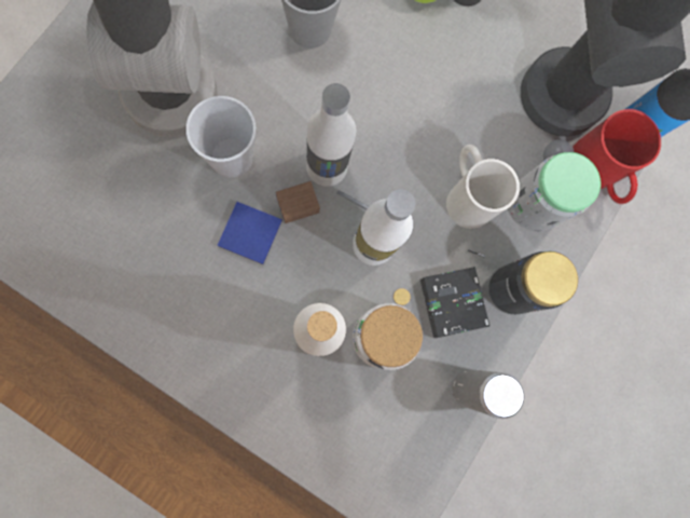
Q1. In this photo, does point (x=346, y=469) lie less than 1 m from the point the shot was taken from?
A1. yes

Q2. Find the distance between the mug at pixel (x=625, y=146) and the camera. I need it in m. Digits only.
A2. 0.844

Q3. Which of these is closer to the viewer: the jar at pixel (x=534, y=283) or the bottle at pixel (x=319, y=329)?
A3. bottle

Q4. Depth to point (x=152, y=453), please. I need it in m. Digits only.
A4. 0.626

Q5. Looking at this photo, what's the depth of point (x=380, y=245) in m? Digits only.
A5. 0.673

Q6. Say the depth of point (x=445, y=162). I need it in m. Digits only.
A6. 0.844

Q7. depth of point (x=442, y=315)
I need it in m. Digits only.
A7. 0.779

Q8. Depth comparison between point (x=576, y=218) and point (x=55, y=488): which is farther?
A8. point (x=55, y=488)

